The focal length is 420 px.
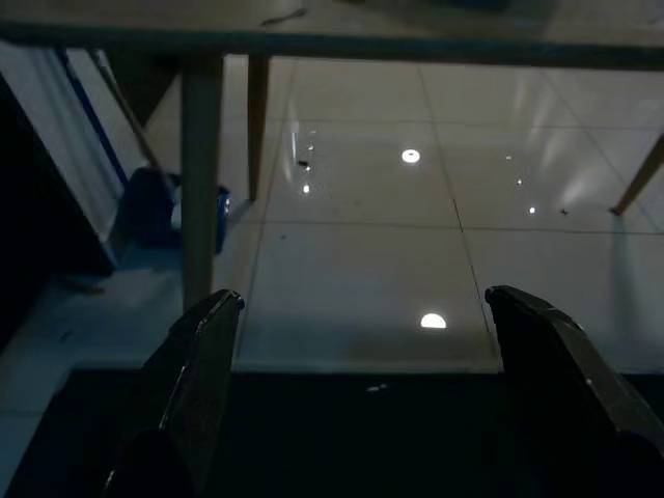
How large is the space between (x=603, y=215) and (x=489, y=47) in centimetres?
108.1

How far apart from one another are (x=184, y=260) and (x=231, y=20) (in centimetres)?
38.0

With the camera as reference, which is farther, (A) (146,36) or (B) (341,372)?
(B) (341,372)

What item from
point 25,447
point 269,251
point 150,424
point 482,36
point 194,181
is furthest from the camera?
point 269,251

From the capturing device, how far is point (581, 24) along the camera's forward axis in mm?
325

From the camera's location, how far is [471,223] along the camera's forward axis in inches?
45.83

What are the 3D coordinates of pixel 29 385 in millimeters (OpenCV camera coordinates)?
(-623, 274, 860)

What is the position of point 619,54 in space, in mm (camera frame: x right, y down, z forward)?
(207, -143, 312)

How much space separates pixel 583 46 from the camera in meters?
0.308

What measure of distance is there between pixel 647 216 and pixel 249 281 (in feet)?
3.608

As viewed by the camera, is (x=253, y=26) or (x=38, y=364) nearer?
(x=253, y=26)

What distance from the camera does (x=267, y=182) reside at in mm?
1277

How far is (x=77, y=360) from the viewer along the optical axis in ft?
2.933

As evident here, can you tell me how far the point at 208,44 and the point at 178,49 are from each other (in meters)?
0.025

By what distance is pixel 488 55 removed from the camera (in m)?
0.316

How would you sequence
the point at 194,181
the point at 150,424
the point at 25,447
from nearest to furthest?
the point at 150,424 → the point at 194,181 → the point at 25,447

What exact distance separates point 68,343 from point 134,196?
37.9cm

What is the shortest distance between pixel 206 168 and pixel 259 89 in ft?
1.563

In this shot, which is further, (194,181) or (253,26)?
(194,181)

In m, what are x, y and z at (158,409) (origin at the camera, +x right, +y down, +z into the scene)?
(-0.028, 0.025, 0.066)

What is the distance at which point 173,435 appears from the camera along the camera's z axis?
0.066 metres

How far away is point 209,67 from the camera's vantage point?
435 mm

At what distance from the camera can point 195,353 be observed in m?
0.078
